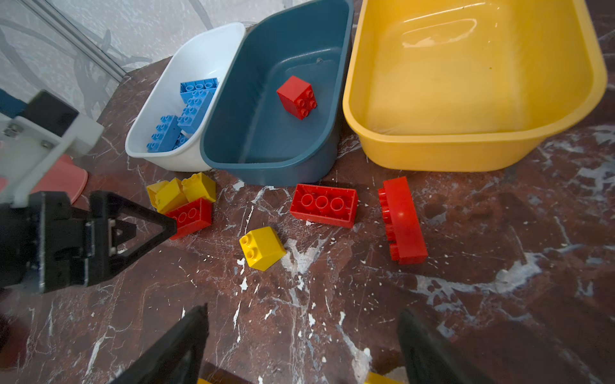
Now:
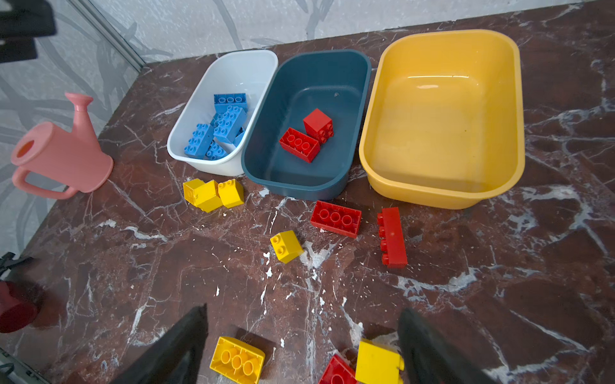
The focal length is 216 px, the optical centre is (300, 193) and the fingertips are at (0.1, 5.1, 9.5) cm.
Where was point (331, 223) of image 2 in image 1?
[317, 211]
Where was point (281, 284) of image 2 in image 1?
[258, 300]
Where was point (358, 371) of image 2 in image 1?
out of view
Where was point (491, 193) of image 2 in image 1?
[548, 128]
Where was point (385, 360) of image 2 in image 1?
out of view
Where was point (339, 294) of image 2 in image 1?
[335, 307]
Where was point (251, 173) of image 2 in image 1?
[212, 158]
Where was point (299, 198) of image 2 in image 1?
[279, 185]
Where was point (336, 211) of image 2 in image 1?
[323, 194]
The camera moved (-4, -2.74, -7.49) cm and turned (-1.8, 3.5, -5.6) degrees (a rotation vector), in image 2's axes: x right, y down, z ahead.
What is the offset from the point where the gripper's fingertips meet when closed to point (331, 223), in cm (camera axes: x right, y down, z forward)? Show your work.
In image 1: (317, 211)
Lens distortion: small
Corrected for the turn = (317, 211) rotated by (1.8, -3.5, 5.6) degrees = (302, 205)
Disparity in x = 302 - 331 = -29 px
Pixels from centre = 302 - 300 = 2 px
Depth = (focal length * move right - pixels from centre * move ahead) / disparity = (216 * (-4) - 2 * (-7.49)) / (-29) = (-864 - (-14.98)) / (-29) = -849.02 / (-29) = 29.3 cm
Right of the camera ≈ 4.3 cm
Down from the camera ≈ 3.8 cm
From the fingertips = (right, down, depth) - fingertips = (4.3, 3.8, 29.3) - (0.1, 5.1, 9.5) = (4.2, -1.3, 19.8) cm
Between the fingers? no
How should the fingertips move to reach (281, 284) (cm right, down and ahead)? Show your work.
In image 1: (258, 300)
Lens distortion: small
Corrected for the turn = (258, 300) rotated by (1.8, -3.5, 5.6) degrees = (235, 288)
Disparity in x = 235 - 281 = -46 px
Pixels from centre = 235 - 300 = -65 px
Depth = (focal length * move right - pixels from centre * move ahead) / disparity = (216 * (-4) - (-65) * (-7.49)) / (-46) = (-864 - 486.85) / (-46) = -1350.85 / (-46) = 29.4 cm
Right of the camera ≈ -2.6 cm
Down from the camera ≈ 11.6 cm
From the fingertips = (right, down, depth) - fingertips = (-2.6, 11.6, 29.4) - (0.1, 5.1, 9.5) = (-2.7, 6.5, 19.9) cm
Between the fingers? no
